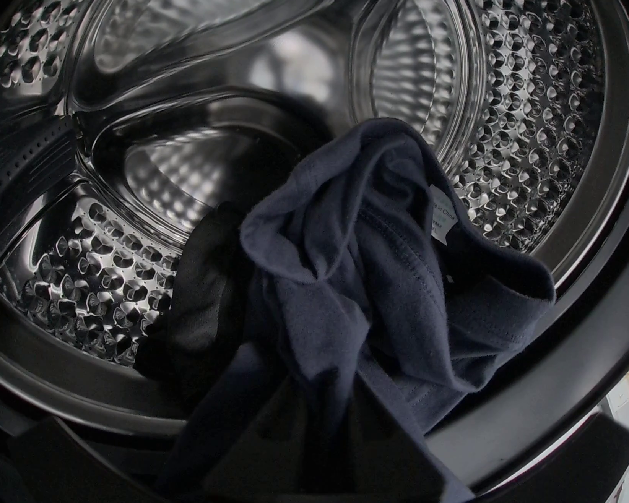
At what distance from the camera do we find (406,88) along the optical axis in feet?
0.597

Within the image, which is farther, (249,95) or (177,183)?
(177,183)

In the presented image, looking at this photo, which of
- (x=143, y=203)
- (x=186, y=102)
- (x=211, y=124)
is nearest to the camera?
(x=186, y=102)

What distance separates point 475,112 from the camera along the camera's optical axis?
19.7 centimetres

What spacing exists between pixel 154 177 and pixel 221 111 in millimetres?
108

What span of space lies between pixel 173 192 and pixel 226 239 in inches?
4.44

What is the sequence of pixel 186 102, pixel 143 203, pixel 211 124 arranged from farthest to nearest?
pixel 143 203 > pixel 211 124 > pixel 186 102

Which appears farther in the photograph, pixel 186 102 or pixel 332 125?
pixel 332 125

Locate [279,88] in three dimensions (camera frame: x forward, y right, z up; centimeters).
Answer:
(14.1, -3.1, 13.9)

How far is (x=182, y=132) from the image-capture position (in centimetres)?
15.1

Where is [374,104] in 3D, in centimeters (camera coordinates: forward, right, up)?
(17.2, 6.0, 15.2)

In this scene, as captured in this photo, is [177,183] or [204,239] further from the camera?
[177,183]

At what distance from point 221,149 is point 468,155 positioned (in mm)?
316

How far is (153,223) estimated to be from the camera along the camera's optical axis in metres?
0.198

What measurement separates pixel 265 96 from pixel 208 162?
86 mm

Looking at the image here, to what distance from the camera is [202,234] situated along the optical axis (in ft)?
0.516

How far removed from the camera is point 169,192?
194 millimetres

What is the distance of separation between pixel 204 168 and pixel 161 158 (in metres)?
0.050

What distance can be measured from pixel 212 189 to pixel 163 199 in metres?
0.064

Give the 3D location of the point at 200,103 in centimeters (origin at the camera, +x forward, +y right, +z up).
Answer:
(13.4, -9.8, 12.9)

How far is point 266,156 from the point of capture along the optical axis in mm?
184

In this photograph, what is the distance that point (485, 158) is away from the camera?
0.663ft

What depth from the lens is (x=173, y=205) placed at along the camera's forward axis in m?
0.204
